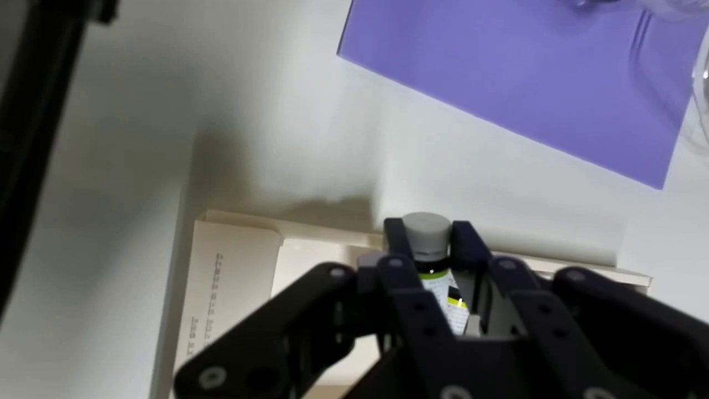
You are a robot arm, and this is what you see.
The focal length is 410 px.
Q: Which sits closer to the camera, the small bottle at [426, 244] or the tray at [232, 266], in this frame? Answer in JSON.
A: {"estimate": "small bottle"}
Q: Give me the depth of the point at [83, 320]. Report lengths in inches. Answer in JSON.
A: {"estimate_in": 7.2}
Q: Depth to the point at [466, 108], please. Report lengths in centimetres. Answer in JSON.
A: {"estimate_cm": 23.2}
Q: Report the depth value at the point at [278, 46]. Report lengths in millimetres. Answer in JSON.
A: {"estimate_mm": 195}
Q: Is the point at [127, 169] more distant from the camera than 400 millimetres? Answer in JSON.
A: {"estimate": false}
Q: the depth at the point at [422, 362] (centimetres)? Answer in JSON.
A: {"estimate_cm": 7.7}
